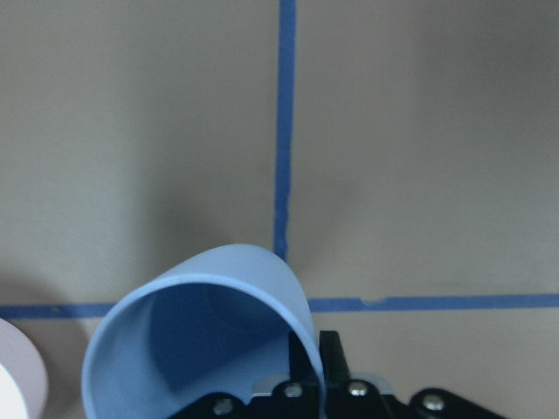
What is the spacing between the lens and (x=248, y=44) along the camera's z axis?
0.227 m

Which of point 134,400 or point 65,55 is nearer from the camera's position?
point 134,400

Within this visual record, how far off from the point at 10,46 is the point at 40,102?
0.031 metres

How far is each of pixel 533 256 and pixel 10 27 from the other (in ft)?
1.113

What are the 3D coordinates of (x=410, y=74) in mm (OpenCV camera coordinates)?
(72, -78, 238)

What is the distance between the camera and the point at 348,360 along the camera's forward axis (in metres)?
0.275

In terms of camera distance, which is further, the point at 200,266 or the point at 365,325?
the point at 365,325

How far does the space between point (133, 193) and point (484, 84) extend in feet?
0.713

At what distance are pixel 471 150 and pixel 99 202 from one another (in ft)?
0.740

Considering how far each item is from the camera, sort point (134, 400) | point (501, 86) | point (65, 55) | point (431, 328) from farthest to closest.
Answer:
point (431, 328), point (501, 86), point (65, 55), point (134, 400)

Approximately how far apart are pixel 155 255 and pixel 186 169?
0.183 feet

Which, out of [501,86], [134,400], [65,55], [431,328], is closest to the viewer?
[134,400]

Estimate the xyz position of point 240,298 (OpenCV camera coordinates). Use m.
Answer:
(-0.028, 0.054, 0.244)

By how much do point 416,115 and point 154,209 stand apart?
0.543 feet

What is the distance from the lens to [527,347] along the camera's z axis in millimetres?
284

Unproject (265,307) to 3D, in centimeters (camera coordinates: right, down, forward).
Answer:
(-1.3, 6.0, 24.7)

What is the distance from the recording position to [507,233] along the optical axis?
264 millimetres

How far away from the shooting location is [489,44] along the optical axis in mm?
238

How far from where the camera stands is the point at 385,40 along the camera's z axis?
232 millimetres

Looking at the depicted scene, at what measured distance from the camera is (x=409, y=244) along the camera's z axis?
260mm

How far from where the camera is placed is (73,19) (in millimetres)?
217

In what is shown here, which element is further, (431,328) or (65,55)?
(431,328)

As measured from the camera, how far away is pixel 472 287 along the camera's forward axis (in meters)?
0.270
